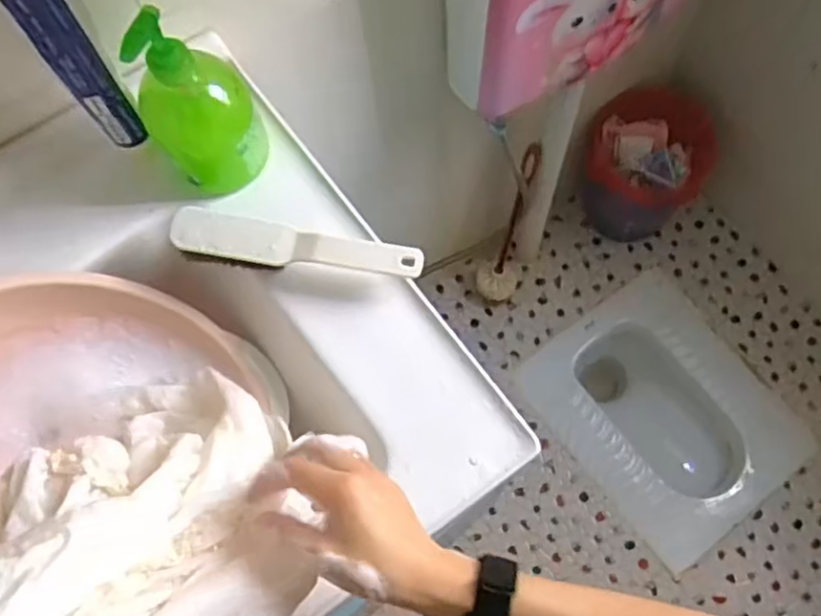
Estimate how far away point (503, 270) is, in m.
1.214
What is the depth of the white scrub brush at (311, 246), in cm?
56.2
